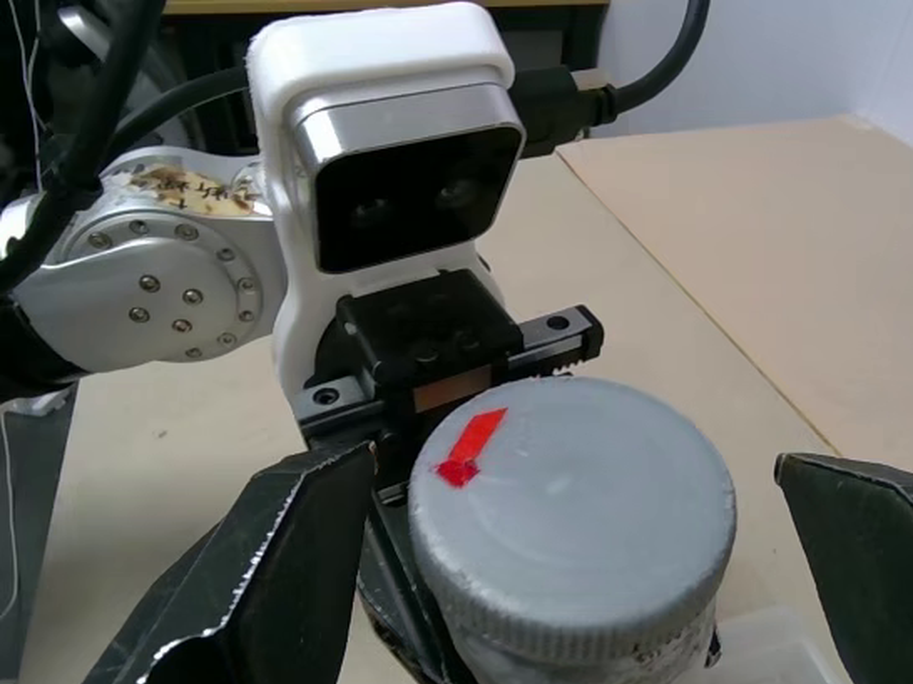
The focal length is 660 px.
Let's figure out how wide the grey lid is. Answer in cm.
About 4.5 cm.

